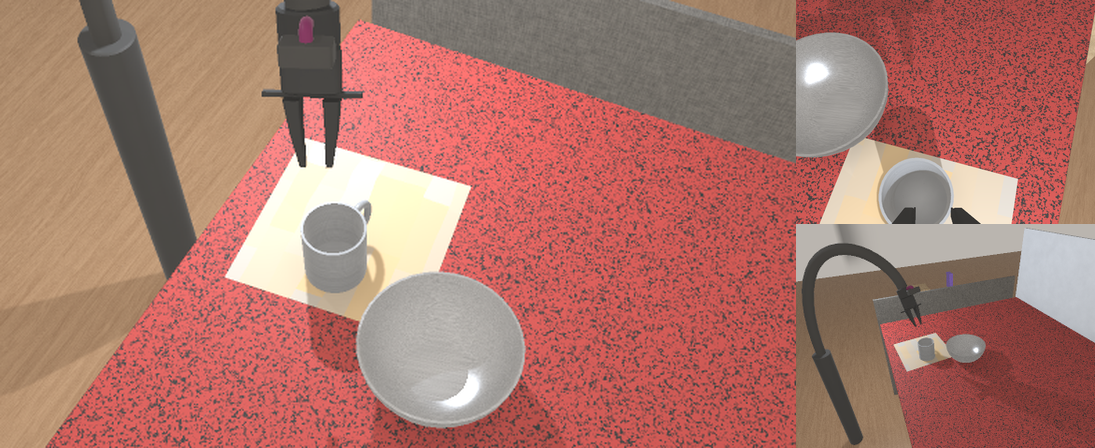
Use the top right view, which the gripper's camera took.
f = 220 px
Q: Would the bowl remain out ahead of the end effector after it moves 0.2 m forward?
A: yes
Q: Where is the bowl left-right relative to the gripper fingers, and how far in m? A rough figure will do.
A: 0.18 left
Q: Tell me whether the bowl is above or below the gripper axis in the wrist view, and how far. Report lengths in m. A rough figure will do.
A: 0.09 up
